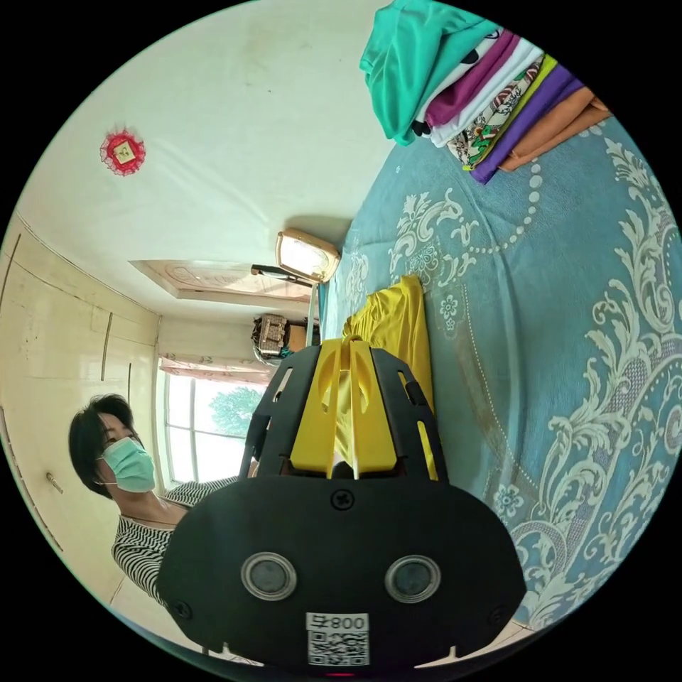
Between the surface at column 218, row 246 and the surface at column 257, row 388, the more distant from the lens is the surface at column 257, row 388.
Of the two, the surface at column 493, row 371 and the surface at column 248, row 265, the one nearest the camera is the surface at column 493, row 371.
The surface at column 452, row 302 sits 0.32 m from the camera.
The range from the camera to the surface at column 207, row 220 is 0.94 m.
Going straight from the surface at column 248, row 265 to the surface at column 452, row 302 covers 1.92 m.
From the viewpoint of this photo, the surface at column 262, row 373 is 3.70 m away.
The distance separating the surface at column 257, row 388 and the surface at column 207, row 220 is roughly 3.41 m.
